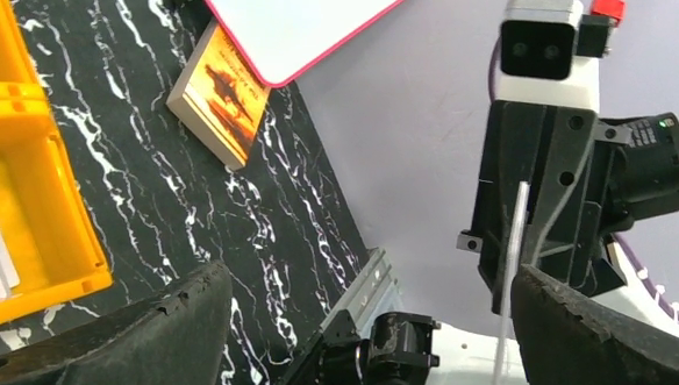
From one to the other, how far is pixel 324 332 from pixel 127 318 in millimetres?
564

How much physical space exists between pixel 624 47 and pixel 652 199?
0.389 m

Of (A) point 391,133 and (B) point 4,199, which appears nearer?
(B) point 4,199

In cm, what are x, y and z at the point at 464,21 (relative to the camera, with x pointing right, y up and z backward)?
(17.5, 23.7, -69.4)

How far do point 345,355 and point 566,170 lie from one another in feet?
1.279

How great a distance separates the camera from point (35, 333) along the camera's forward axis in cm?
35.3

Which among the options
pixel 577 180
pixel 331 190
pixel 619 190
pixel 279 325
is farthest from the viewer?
pixel 331 190

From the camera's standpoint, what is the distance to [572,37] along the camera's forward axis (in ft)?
0.867

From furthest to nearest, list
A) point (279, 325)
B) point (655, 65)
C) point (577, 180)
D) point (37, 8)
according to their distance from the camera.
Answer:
point (655, 65)
point (279, 325)
point (37, 8)
point (577, 180)

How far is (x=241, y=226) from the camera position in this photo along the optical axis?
0.575 m

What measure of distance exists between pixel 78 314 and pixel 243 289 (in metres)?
0.188

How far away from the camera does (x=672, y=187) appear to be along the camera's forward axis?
319 mm

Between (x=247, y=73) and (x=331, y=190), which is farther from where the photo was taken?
(x=331, y=190)

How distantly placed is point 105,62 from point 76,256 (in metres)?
0.203

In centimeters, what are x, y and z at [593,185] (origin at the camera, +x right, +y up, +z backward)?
(15.0, 0.4, -28.5)

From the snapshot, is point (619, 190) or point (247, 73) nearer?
point (619, 190)

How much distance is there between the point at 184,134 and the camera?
538 mm

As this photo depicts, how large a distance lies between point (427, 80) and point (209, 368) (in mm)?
667

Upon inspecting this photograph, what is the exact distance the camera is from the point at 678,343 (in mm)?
81

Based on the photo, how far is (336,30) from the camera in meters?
0.658

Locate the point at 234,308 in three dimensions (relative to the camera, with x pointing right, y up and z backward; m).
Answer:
(-0.108, -0.121, -0.526)

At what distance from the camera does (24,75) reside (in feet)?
1.163

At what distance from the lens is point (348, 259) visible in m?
0.771
